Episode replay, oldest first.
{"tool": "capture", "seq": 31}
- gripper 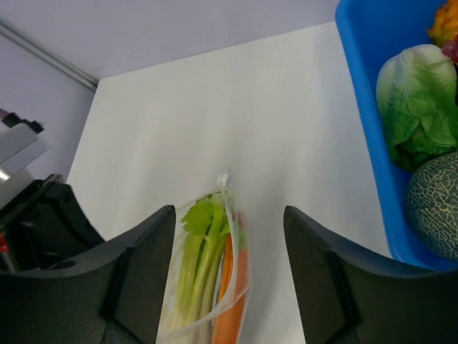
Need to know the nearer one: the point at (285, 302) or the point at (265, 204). the point at (285, 302)
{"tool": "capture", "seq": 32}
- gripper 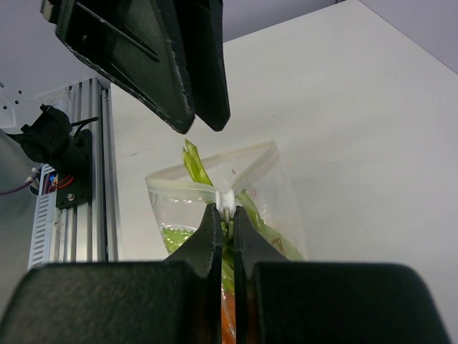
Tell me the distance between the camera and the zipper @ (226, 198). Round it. 14 cm
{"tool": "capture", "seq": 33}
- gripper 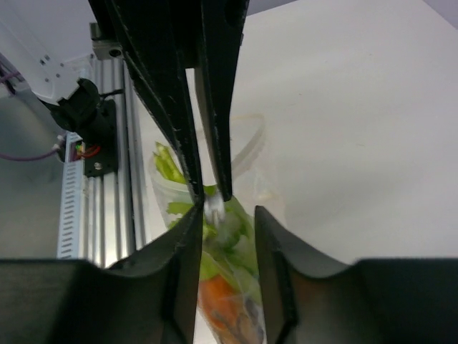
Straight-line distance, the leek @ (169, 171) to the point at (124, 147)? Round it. 45 cm
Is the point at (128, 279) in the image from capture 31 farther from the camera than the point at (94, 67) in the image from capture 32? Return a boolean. false
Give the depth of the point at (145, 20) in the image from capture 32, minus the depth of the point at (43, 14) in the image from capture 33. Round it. -52 cm
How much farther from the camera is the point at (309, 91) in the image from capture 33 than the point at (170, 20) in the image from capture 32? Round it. 44 cm
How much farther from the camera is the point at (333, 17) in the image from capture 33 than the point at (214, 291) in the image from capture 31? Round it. 35 cm
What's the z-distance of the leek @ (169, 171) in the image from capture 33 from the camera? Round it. 17 cm
